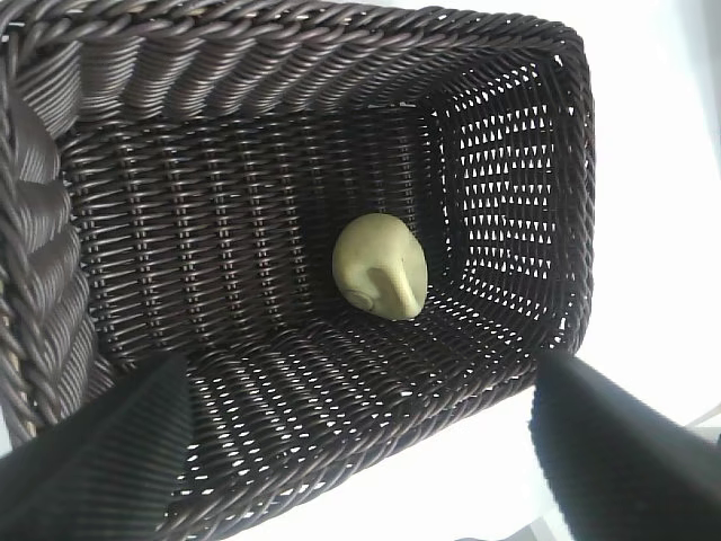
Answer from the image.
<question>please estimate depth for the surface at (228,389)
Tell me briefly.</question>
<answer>The depth is 27.3 centimeters.</answer>
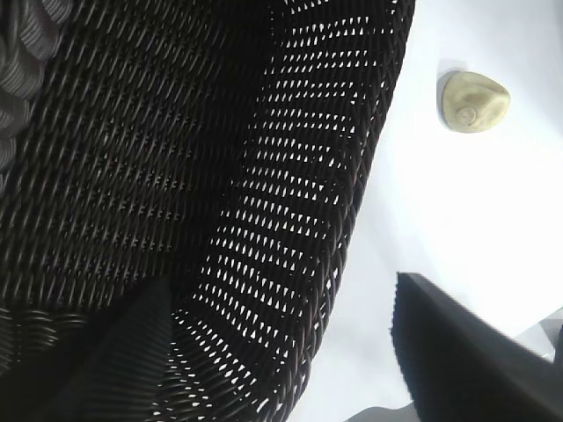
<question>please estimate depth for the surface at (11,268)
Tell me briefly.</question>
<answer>The depth is 24.9 centimeters.</answer>
